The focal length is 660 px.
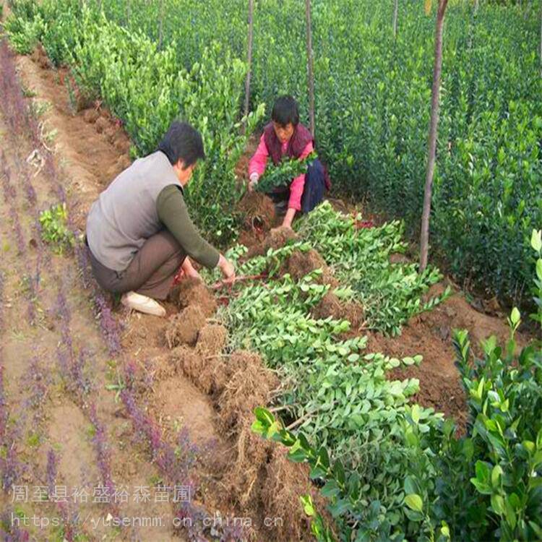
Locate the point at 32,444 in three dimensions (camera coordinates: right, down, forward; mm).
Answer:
(-1108, 805, 3078)

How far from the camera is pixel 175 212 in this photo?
3.44 meters

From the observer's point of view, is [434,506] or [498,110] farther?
[498,110]

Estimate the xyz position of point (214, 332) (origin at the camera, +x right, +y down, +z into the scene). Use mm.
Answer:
(-286, 316, 3385)

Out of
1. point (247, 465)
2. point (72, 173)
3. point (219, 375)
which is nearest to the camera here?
point (247, 465)

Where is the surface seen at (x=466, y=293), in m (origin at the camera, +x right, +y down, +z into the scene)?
(1.26, 0.14, 4.27)

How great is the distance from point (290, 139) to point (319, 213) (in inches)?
25.9

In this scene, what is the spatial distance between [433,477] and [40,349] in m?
2.52

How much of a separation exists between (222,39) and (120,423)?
24.6ft

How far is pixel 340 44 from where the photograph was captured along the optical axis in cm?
902

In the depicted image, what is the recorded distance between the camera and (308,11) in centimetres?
561

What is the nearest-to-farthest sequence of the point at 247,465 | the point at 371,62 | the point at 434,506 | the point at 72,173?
the point at 434,506 → the point at 247,465 → the point at 72,173 → the point at 371,62

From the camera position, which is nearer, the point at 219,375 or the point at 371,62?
the point at 219,375

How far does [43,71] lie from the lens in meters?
9.59

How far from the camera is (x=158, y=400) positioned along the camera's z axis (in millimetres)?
3225

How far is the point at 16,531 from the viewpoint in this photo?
259 centimetres

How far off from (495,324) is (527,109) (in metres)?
2.72

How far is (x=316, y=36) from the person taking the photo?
30.8 ft

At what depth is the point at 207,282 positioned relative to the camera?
159 inches

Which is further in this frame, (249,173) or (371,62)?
(371,62)

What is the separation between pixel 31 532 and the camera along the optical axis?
8.80ft

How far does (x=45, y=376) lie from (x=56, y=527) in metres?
0.97

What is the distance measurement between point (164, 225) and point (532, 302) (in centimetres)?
232
